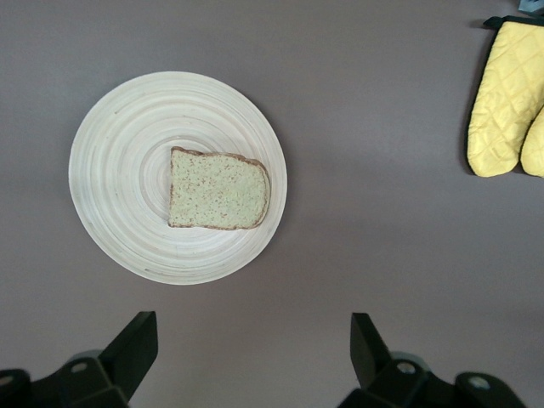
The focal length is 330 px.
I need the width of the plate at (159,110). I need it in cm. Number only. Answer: 30.4
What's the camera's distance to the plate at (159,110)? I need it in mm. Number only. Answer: 457
